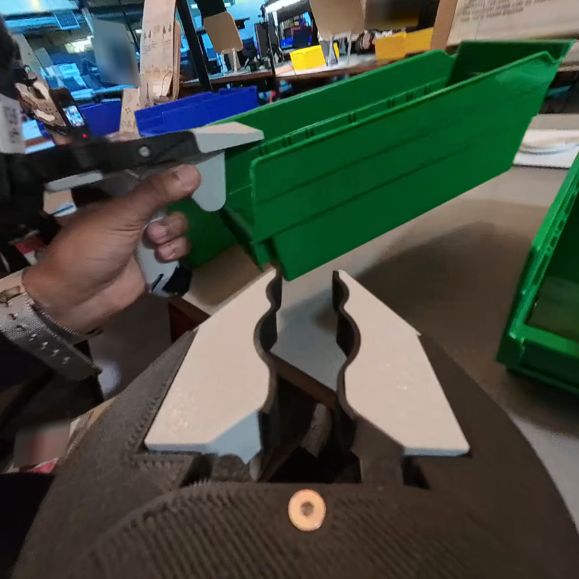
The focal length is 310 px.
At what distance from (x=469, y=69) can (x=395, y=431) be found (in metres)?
0.37

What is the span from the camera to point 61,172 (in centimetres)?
19.3

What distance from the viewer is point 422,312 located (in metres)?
0.26

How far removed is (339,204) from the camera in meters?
0.21

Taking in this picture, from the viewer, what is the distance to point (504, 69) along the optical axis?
0.21 metres

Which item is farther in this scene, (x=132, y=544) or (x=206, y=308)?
(x=206, y=308)

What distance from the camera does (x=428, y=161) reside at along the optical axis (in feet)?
0.74

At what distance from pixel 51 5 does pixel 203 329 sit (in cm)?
707.2

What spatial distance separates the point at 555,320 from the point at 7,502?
431 mm

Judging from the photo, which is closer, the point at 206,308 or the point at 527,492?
the point at 527,492

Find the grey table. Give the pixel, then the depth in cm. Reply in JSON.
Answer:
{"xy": [437, 249], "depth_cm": 32.7}

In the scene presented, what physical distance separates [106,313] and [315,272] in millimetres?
197

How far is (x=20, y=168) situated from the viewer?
0.626 feet

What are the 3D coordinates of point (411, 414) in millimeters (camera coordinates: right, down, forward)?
(28, 28, 67)

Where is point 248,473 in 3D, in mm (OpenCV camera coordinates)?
(-8, 35, 57)

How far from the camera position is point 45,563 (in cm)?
4.8

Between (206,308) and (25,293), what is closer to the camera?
(25,293)

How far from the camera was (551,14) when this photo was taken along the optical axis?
352mm
